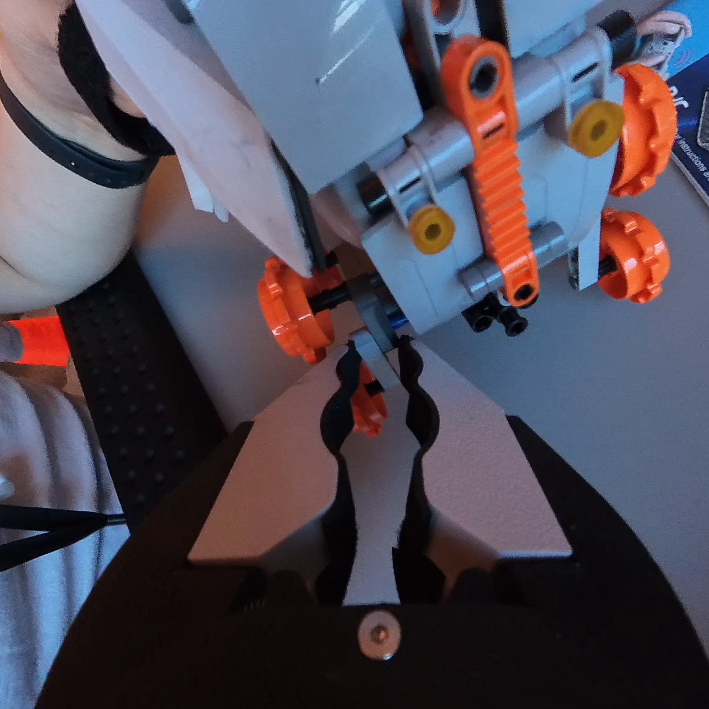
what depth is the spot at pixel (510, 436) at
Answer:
0.085 m
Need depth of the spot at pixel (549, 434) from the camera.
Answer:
0.157 m
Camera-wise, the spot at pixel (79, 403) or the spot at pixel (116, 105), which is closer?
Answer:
the spot at pixel (116, 105)
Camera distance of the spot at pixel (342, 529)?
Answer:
0.077 m
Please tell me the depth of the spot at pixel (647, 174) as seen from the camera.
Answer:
0.107 m
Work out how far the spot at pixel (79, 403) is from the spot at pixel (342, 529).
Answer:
0.376 m
